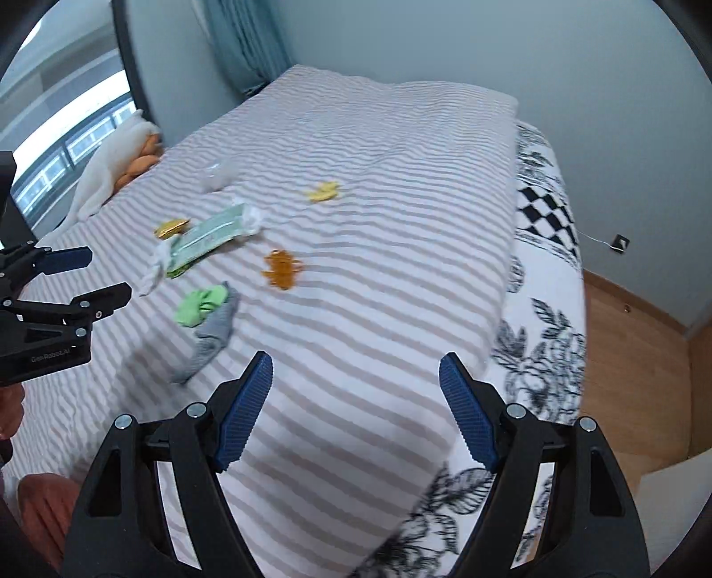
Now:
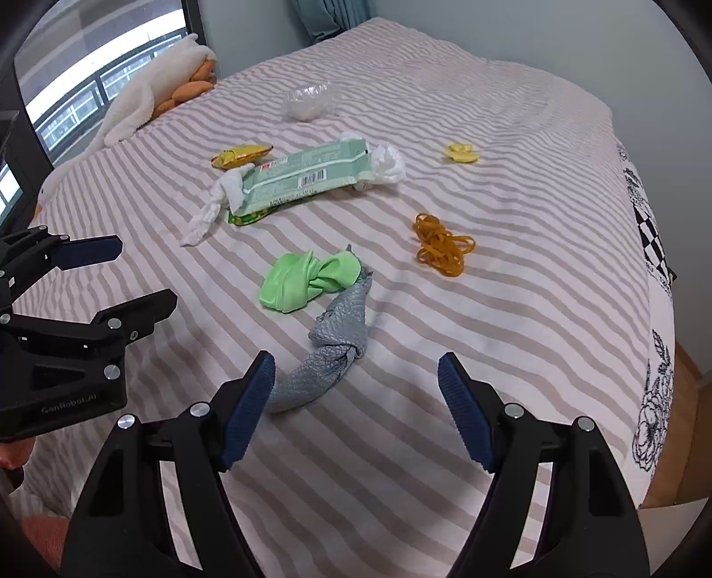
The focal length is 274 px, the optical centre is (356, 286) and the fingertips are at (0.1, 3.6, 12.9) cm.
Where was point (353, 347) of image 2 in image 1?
[217, 339]
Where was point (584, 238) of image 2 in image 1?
[406, 235]
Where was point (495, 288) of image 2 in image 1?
[307, 291]
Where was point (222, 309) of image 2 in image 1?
[161, 331]
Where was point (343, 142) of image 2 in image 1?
[231, 208]
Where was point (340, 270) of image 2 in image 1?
[213, 297]
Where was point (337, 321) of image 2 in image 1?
[207, 324]
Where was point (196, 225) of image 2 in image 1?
[146, 281]
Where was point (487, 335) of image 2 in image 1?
[294, 323]
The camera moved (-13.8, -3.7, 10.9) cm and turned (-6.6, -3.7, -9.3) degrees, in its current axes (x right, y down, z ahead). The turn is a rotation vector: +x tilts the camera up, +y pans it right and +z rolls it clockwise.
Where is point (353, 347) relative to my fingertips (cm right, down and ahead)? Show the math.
Same point in image 1: (217, 339)
Lens distortion: too large to triangulate
Depth ≈ 17.3 cm
Right of the camera = (x - centre x) * depth / focal length = (353 - 356) * 17.3 / 274 = -0.2 cm
Down from the camera = (y - centre y) * depth / focal length = (347 - 286) * 17.3 / 274 = 3.9 cm
From the fingertips = (right, down, depth) - fingertips = (-0.2, 3.9, 17.3) - (0.1, 3.6, 12.9) = (-0.3, 0.3, 4.4) cm
If I closed now, would that point be between the fingertips? no
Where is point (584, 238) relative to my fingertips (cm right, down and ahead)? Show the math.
Same point in image 1: (406, 235)
Lens distortion: too large to triangulate
Depth ≈ 20.1 cm
Right of the camera ≈ 23.0 cm
Down from the camera ≈ -4.9 cm
From the fingertips = (right, down, depth) - fingertips = (23.0, -4.9, 20.1) - (0.1, 3.6, 12.9) = (22.9, -8.5, 7.2) cm
If I closed now, would that point be between the fingertips? no
